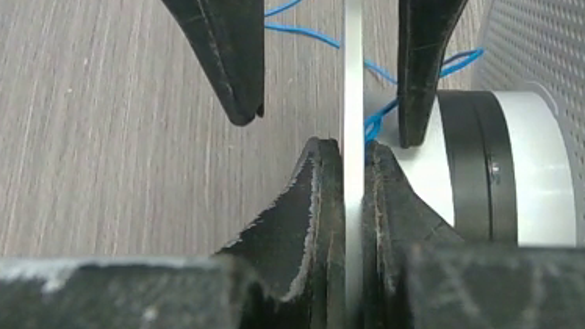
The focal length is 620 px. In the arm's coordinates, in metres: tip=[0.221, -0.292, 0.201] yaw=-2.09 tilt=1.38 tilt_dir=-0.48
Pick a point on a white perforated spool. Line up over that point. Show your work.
White perforated spool: pixel (577, 30)
Going straight down, the gripper lands at: (417, 292)
Gap right in the picture: about 0.060 m
Gap up in the picture: about 0.034 m
Picture right, in the arm's axes = (cos(yaw), sin(yaw)) = (cos(-2.09), sin(-2.09)) = (-0.496, -0.868)
Picture up, in the arm's axes = (-sin(yaw), cos(yaw)) = (0.868, -0.496)
Move = gap right * picture right + gap up * picture up = 0.060 * (-0.496, -0.868) + 0.034 * (0.868, -0.496) = (0.000, -0.069) m
New position = tip + move = (0.221, -0.292) + (0.000, -0.069) = (0.221, -0.361) m
Distance to move = sqrt(0.000^2 + (-0.069)^2) = 0.069 m
Lined up already (within 0.02 m)? 0.069 >= 0.02, so no
